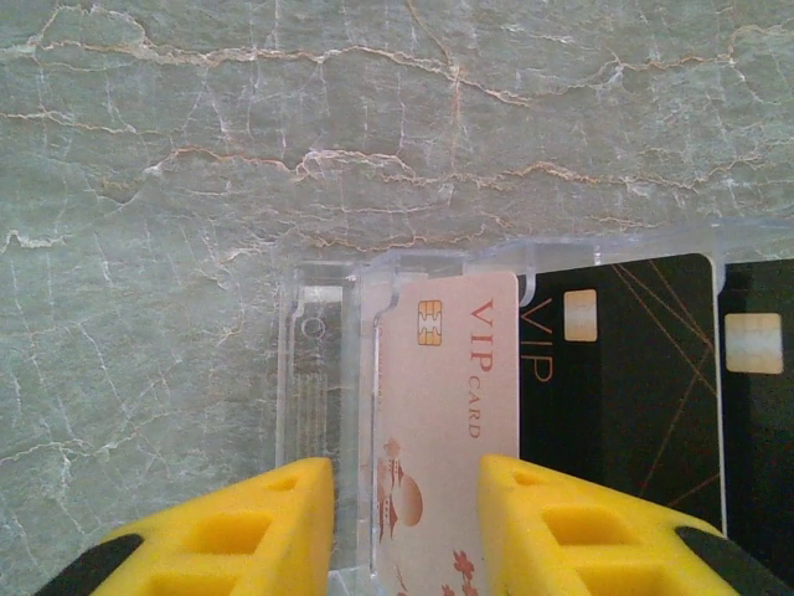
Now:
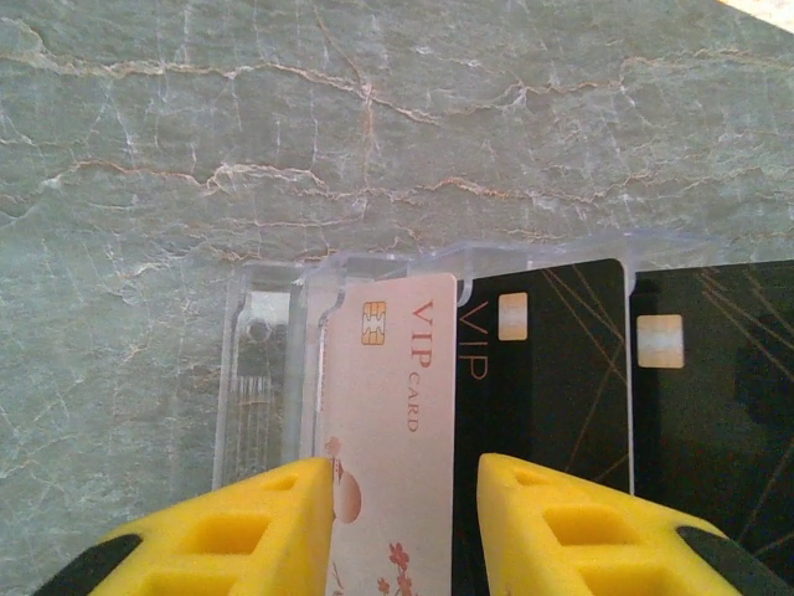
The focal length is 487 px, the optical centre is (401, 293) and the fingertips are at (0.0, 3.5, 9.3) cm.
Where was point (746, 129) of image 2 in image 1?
out of view
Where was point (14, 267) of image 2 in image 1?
[121, 251]
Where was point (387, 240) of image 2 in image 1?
[474, 227]
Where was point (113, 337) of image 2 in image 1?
[208, 319]
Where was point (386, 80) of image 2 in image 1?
[475, 60]
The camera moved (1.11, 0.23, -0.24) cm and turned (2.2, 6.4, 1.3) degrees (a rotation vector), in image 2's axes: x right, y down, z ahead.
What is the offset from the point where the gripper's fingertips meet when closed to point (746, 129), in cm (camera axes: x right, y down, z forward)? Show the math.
In image 1: out of view, so can't triangulate
Depth ≈ 24.1 cm
Right of the camera ≈ 17.3 cm
Down from the camera ≈ -8.2 cm
Offset = (right, down, depth) - fingertips = (17.3, -8.2, 24.1) - (0.0, 3.5, 9.3) = (17.3, -11.7, 14.8) cm
Would the fingertips close on that exact spot? no
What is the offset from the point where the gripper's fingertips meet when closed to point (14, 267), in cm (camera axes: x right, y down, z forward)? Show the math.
In image 1: (121, 251)
Lens distortion: small
Without the rotation = (121, 251) rotated by (-2.2, -6.4, -1.3) degrees = (43, 275)
Disparity in x = 43 - 14 = 29 px
Pixels from centre = 43 - 401 = -358 px
Depth = (focal length * move right - pixels from centre * move ahead) / disparity = (487 * 1.11 - (-358) * (-0.24)) / 29 = (540.57 - 85.92) / 29 = 454.65 / 29 = 15.7 cm
Right of the camera ≈ -12.7 cm
Down from the camera ≈ -0.9 cm
Offset = (right, down, depth) - fingertips = (-12.7, -0.9, 15.7) - (0.0, 3.5, 9.3) = (-12.7, -4.4, 6.4) cm
Would the fingertips close on that exact spot? no
